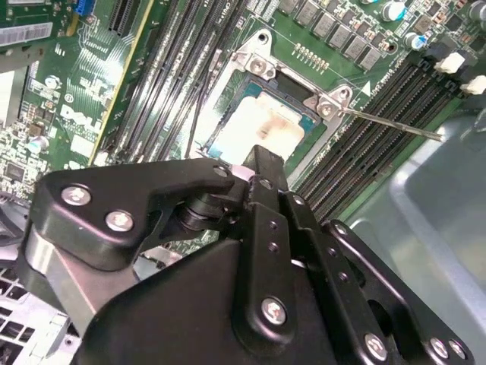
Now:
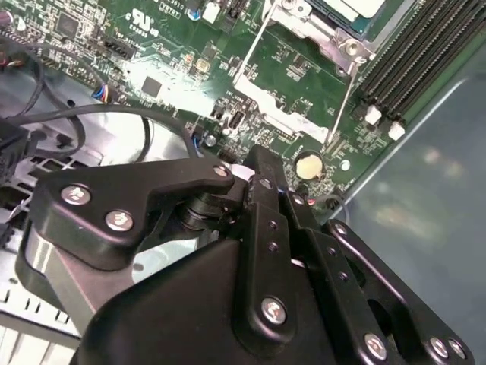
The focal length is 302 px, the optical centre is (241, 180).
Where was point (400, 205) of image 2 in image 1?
hidden
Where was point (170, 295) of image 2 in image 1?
on the gripper
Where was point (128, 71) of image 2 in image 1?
hidden
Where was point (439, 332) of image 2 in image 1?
on the gripper
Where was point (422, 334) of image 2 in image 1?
on the gripper
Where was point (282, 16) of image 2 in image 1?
hidden
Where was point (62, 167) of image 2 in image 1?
hidden
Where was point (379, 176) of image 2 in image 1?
hidden
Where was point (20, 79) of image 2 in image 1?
out of view
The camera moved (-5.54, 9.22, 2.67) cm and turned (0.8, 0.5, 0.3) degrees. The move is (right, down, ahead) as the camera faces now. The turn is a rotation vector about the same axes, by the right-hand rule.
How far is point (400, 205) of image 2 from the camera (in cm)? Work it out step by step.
In image 1: hidden, so can't triangulate
Depth ≈ 22.4 cm
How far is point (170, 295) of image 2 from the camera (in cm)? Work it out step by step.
In image 1: it moves with the camera, so can't triangulate
Depth ≈ 6.4 cm
